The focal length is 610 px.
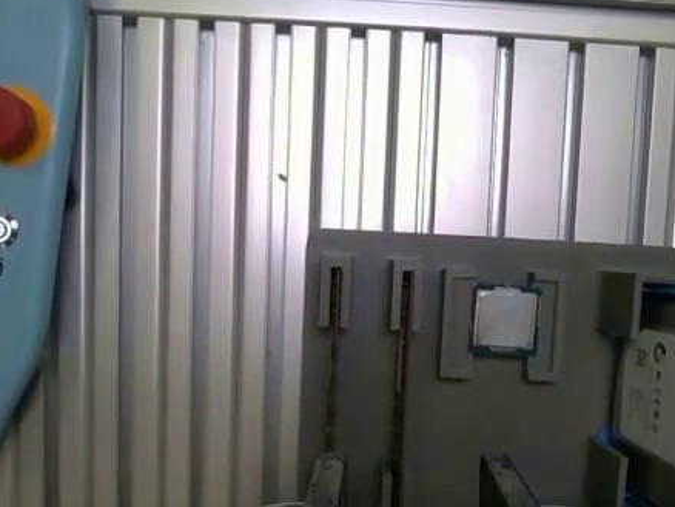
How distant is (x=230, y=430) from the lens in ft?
1.089

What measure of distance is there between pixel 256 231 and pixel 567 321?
17.5cm

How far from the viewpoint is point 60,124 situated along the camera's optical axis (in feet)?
0.993

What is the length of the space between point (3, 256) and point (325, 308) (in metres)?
0.157

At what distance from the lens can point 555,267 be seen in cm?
32.2

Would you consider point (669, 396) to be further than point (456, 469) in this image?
No

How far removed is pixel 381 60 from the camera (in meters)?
0.333

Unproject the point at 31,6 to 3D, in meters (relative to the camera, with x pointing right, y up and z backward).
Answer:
(-0.142, 0.114, -0.300)

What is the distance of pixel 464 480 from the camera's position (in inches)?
12.72

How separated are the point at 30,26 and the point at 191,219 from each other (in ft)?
0.376

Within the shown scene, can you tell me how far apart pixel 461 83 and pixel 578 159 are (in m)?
0.076

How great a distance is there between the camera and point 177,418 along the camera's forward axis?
1.092ft

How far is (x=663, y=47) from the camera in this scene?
1.092ft

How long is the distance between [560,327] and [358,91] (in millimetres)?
165

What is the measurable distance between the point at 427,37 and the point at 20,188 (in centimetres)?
21.9

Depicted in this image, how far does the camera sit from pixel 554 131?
0.332 m

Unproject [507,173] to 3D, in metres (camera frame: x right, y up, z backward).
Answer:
(0.093, 0.043, -0.332)

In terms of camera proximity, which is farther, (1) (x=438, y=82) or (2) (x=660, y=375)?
(1) (x=438, y=82)

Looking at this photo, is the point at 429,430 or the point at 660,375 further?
the point at 429,430

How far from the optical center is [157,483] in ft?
1.091

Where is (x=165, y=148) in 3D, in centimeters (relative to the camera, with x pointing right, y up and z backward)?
(-9.1, 5.5, -33.3)
